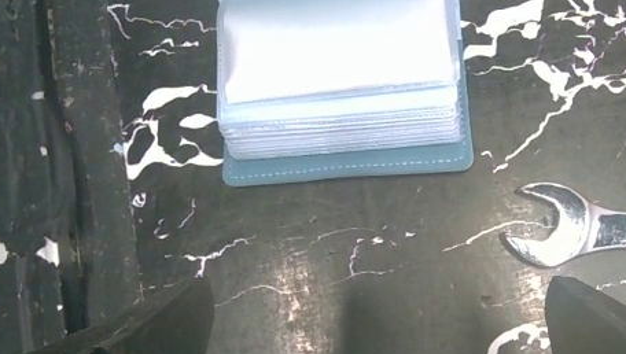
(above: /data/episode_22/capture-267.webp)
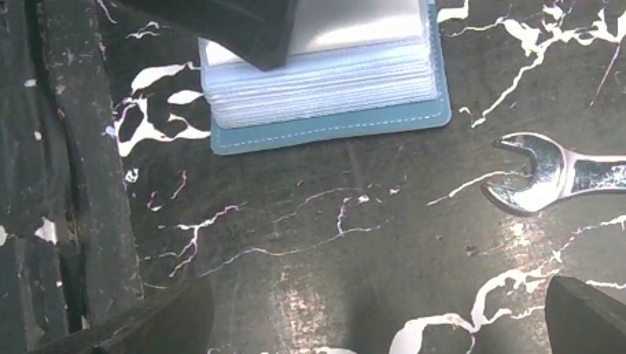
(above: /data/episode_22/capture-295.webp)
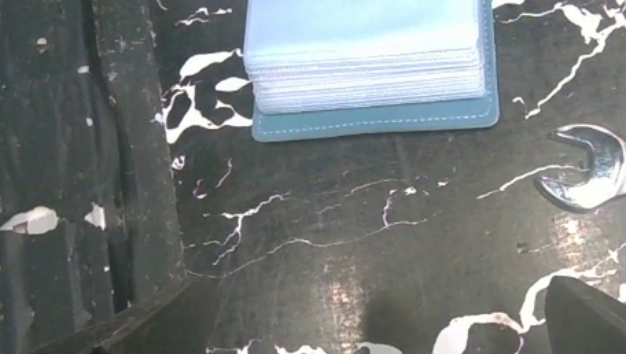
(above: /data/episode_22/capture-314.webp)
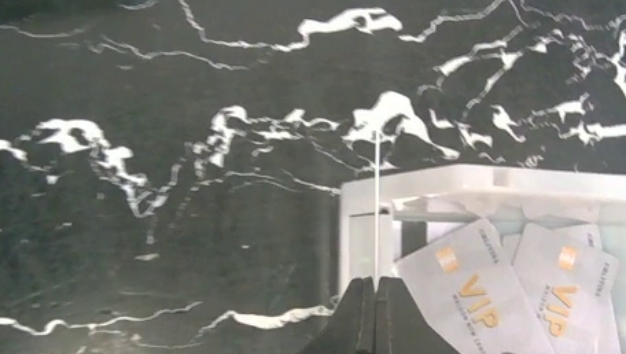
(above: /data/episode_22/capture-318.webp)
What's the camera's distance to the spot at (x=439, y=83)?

about 31 centimeters

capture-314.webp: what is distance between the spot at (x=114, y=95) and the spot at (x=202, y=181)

about 7 centimeters

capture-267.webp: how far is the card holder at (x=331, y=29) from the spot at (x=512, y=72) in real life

about 8 centimeters

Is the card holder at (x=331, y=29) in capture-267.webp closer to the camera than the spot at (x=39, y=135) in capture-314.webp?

yes

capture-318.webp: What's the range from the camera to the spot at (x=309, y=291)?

about 29 centimeters

